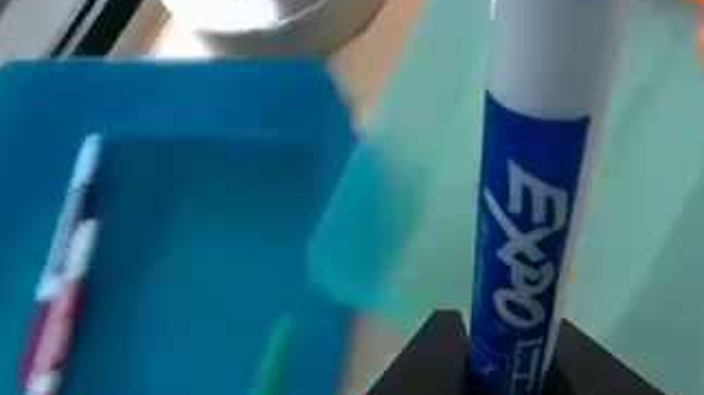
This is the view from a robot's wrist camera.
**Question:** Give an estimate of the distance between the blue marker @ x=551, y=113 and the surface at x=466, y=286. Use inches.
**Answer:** Approximately 10.6 in.

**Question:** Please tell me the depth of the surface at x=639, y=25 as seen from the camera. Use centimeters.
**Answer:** Approximately 32.9 cm.

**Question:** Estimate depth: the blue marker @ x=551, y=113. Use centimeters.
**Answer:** Approximately 5.5 cm.

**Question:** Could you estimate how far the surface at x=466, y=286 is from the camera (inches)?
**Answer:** Approximately 12.5 in.

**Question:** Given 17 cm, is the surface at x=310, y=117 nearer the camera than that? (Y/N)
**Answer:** N.

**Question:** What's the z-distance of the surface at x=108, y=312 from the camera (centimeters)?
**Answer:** Approximately 37.8 cm.

